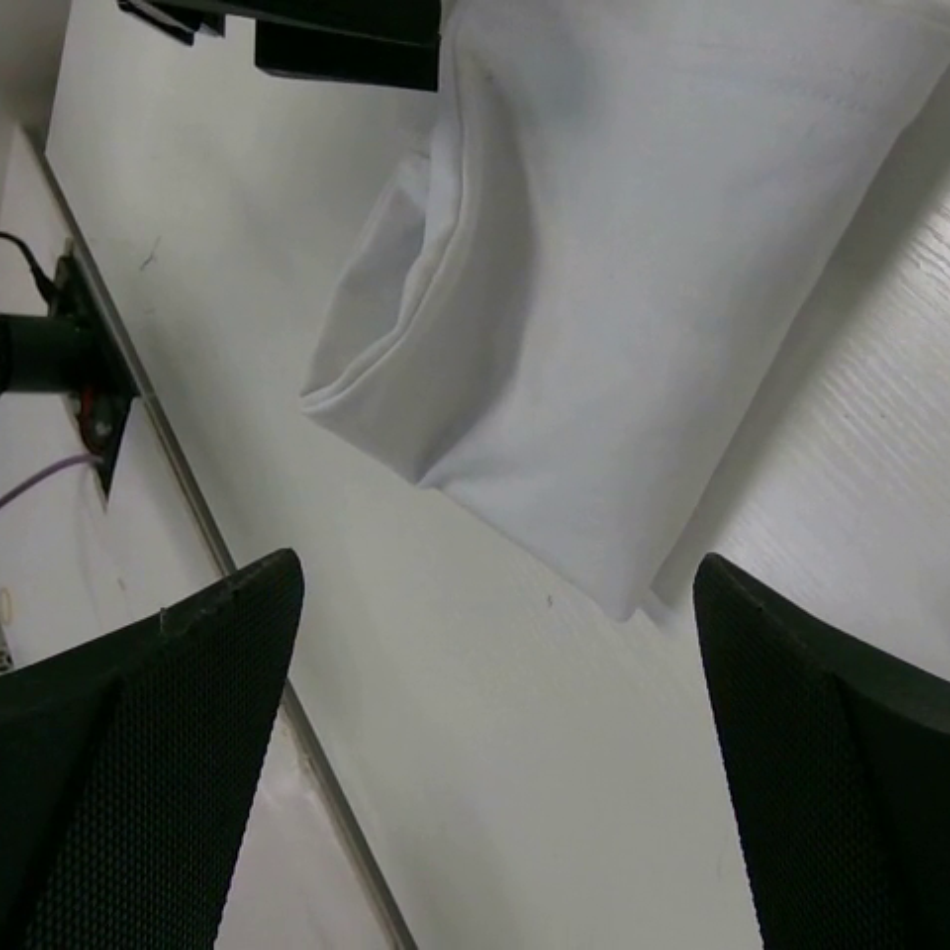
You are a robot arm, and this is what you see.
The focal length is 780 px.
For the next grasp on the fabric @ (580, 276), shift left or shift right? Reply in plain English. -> right
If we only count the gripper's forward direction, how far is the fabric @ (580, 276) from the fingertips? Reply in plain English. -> 122 millimeters in the pointing direction.
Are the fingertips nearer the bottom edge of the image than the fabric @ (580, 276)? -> Yes.
